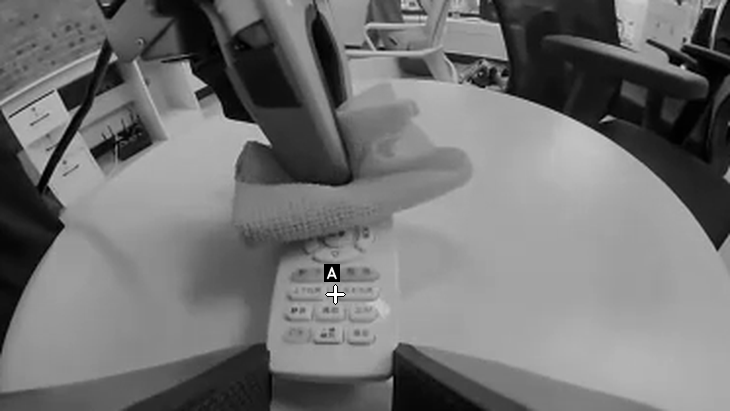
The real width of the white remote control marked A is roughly 5.1cm.
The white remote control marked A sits 11.6cm from the camera.
